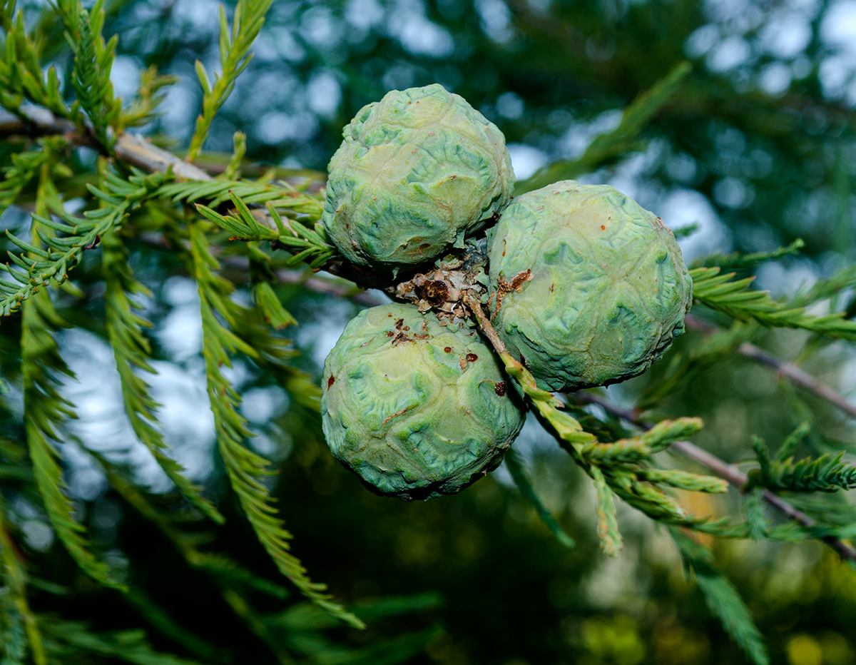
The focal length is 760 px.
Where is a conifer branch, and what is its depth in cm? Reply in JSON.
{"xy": [235, 425], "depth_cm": 11.3}
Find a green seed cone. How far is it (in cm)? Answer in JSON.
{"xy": [586, 285], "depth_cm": 8.9}
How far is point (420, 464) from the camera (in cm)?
9.4
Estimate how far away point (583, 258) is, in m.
0.09
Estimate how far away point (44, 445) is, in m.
0.12
